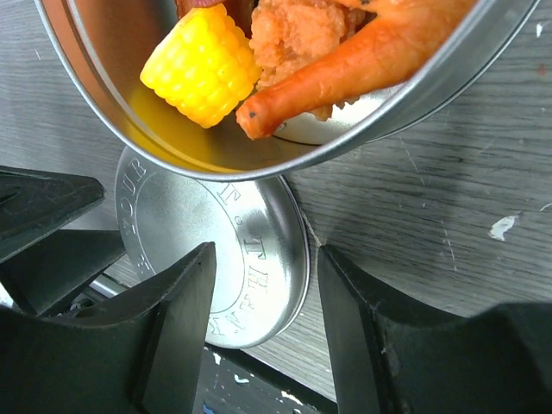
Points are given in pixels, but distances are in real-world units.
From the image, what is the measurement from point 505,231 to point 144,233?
178 millimetres

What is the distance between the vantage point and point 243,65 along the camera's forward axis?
0.365 ft

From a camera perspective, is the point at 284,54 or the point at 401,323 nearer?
the point at 401,323

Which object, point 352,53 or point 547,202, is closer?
point 352,53

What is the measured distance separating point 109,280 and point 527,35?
300mm

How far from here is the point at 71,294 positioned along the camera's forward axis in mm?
217

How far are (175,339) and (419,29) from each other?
0.09 meters

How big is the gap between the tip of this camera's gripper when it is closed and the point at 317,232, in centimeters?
2.4

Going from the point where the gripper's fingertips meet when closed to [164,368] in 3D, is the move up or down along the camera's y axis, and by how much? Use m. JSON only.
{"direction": "down", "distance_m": 0.018}

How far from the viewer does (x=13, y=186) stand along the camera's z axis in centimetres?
15.5

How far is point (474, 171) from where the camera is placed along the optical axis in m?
0.11

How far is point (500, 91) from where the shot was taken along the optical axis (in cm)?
9.8

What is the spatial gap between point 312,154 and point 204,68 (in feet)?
0.19

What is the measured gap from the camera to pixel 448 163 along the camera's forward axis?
0.11 m

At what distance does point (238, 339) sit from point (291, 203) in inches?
3.35

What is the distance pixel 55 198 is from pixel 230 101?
0.10m

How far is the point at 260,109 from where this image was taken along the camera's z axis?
0.08 m

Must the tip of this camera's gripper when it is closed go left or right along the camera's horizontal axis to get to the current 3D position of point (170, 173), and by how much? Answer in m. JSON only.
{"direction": "left", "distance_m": 0.049}

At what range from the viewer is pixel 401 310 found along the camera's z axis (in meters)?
0.08

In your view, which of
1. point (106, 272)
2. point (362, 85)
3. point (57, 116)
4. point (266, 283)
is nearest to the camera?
point (362, 85)

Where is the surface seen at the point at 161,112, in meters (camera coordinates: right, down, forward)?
(-0.039, -0.035, 0.121)

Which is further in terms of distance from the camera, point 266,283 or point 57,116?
point 57,116

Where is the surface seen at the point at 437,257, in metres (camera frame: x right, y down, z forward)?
(0.061, 0.017, 0.123)

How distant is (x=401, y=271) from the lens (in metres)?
0.13

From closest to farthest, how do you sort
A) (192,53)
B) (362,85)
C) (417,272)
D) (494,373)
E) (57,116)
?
(494,373)
(362,85)
(192,53)
(417,272)
(57,116)

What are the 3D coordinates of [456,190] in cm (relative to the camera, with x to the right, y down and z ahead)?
(6.2, -0.7, 11.3)

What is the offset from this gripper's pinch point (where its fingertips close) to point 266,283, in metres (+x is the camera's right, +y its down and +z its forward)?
(0.000, 0.016, 0.009)
